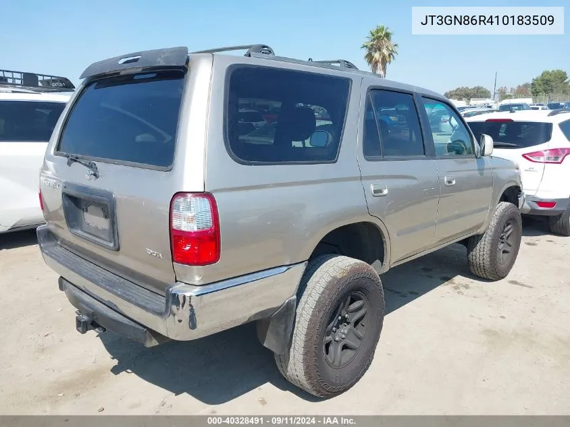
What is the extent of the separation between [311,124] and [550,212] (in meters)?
4.77

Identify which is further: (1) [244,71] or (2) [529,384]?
(2) [529,384]

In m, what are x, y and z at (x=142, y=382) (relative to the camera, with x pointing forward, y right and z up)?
(2.86, -0.92, -1.10)

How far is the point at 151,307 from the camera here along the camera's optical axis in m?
2.13

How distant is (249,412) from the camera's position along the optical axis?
2.60 metres

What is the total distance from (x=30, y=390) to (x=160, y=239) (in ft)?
5.14

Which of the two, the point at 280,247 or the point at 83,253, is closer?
the point at 280,247

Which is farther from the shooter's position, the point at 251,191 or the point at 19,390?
the point at 19,390

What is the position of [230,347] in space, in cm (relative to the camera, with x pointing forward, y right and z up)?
(331, -41, -100)

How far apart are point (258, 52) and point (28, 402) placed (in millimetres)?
2481

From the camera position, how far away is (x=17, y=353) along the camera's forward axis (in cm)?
318

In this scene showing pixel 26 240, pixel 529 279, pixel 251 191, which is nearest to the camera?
pixel 251 191

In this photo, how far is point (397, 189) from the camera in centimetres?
301

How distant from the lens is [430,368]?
10.1 ft

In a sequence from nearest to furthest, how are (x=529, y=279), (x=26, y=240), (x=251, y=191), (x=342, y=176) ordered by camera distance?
(x=251, y=191) → (x=342, y=176) → (x=529, y=279) → (x=26, y=240)

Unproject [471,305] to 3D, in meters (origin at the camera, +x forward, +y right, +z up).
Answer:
(4.06, 1.71, -0.85)

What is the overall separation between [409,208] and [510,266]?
2.34 m

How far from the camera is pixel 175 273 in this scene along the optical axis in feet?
6.80

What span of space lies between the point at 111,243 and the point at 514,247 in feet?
13.6

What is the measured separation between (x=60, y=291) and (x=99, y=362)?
1413 mm

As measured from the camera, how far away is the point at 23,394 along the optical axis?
107 inches

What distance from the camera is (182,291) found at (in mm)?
2017

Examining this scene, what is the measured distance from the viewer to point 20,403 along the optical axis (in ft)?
8.68
